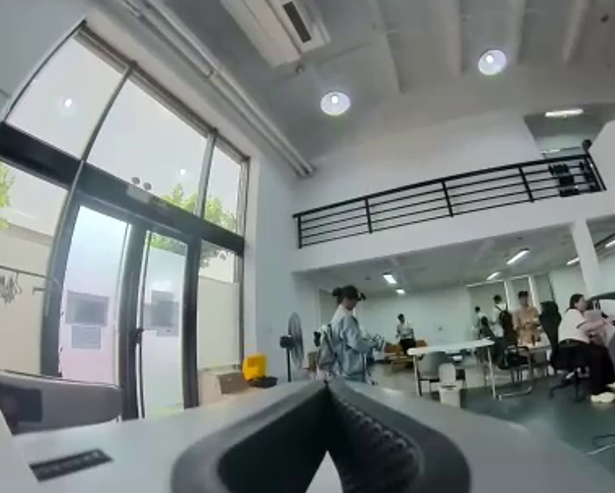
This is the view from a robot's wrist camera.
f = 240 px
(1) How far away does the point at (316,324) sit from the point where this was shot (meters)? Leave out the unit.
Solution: 5.33
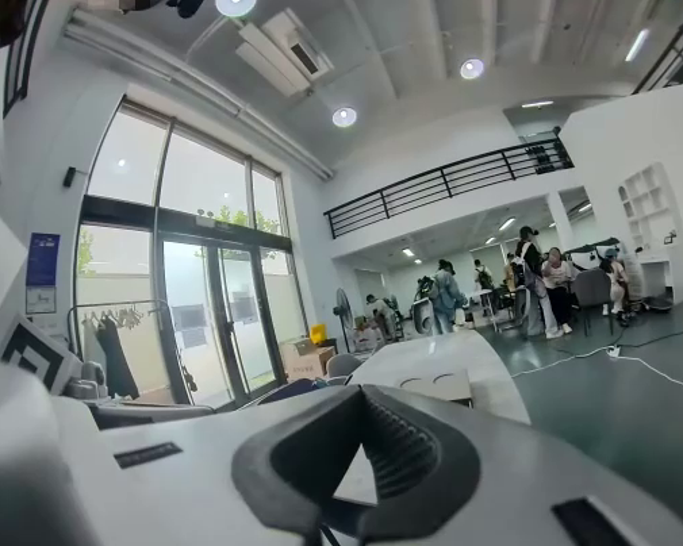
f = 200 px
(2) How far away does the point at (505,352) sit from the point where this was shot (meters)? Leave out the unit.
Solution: 1.98
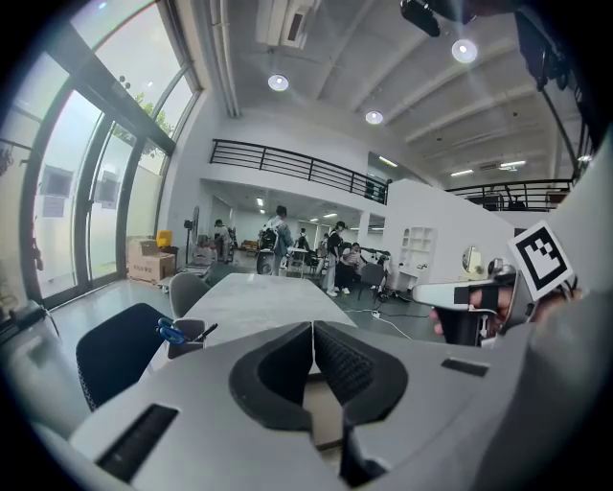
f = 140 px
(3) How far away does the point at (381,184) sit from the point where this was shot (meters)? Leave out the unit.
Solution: 4.78
